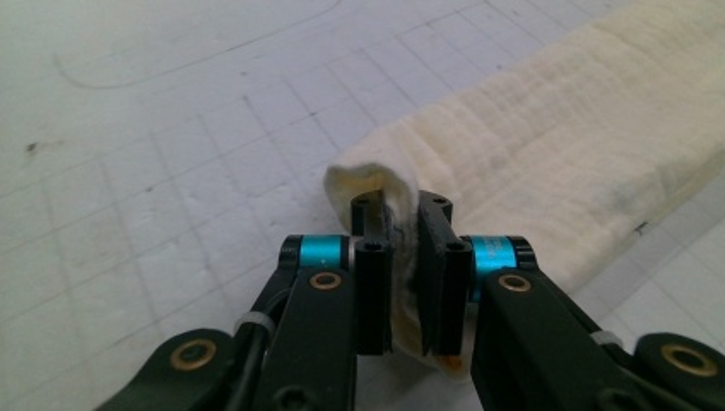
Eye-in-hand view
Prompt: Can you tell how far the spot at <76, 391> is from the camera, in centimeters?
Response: It's 10.0 centimeters away.

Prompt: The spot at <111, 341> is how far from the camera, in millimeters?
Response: Roughly 106 millimeters.

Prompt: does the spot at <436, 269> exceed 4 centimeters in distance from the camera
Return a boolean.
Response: true

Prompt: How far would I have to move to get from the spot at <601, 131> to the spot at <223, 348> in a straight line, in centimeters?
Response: Straight line: 14.3 centimeters.

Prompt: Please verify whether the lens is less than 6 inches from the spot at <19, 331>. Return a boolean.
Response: true

